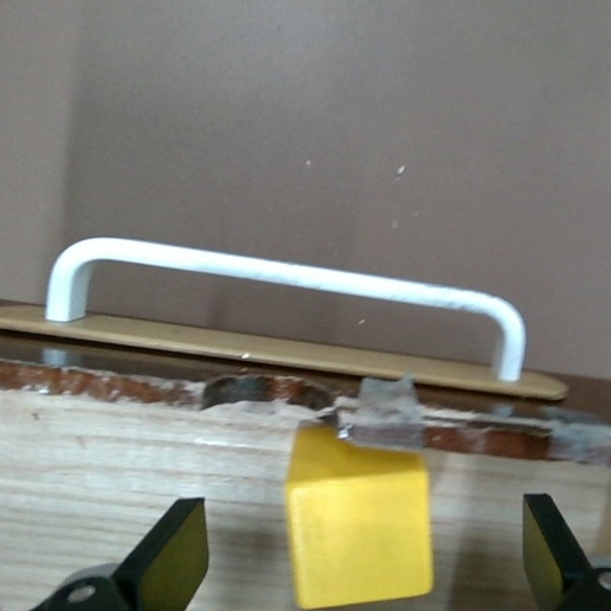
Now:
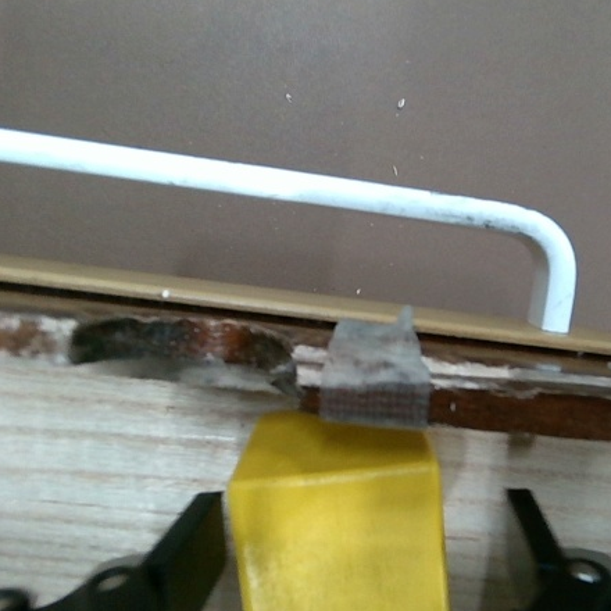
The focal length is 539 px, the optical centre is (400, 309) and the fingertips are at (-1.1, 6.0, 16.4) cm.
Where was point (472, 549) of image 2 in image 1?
[449, 530]
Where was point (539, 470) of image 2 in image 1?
[500, 473]
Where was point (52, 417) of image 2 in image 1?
[142, 430]
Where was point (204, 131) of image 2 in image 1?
[238, 189]
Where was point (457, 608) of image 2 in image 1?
[437, 574]
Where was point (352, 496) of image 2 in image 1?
[367, 493]
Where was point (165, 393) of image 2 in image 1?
[227, 414]
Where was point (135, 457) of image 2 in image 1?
[202, 460]
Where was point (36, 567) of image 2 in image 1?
[126, 540]
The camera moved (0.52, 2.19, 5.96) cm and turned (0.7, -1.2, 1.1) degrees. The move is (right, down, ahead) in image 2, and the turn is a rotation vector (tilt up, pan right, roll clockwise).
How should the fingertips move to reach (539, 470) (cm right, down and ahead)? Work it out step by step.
Match in image 1: (500, 473)
Lens distortion: small
Without the rotation = (500, 473) rotated by (-0.7, 1.2, -1.1) degrees = (515, 479)
Disparity in x = 515 - 539 = -24 px
Pixels from centre = 515 - 400 = 115 px
Depth = (focal length * move right - pixels from centre * move ahead) / disparity = (539 * 0.52 - 115 * 5.96) / (-24) = (280.28 - 685.4) / (-24) = -405.12 / (-24) = 16.9 cm
Right of the camera = (x - centre x) * depth / focal length = (539 - 400) * 16.9 / 539 = 4.4 cm
Down from the camera = (y - centre y) * depth / focal length = (470 - 309) * 16.9 / 539 = 5.0 cm
From the fingertips = (right, down, depth) - fingertips = (4.4, 5.0, 16.9) - (-1.1, 6.0, 16.4) = (5.5, -1.0, 0.5) cm
Would the fingertips close on that exact spot? no
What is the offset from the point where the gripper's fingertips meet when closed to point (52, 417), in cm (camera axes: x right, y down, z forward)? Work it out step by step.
Match in image 1: (142, 430)
Lens distortion: small
Without the rotation = (142, 430) rotated by (-0.7, 1.2, -1.1) degrees = (157, 441)
Disparity in x = 157 - 52 = 105 px
Pixels from centre = 157 - 400 = -243 px
Depth = (focal length * move right - pixels from centre * move ahead) / disparity = (539 * 0.52 - (-243) * 5.96) / 105 = (280.28 - (-1448.28)) / 105 = 1728.56 / 105 = 16.5 cm
Right of the camera ≈ -10.8 cm
Down from the camera ≈ 3.4 cm
From the fingertips = (right, down, depth) - fingertips = (-10.8, 3.4, 16.5) - (-1.1, 6.0, 16.4) = (-9.7, -2.6, 0.1) cm
Would the fingertips close on that exact spot? no
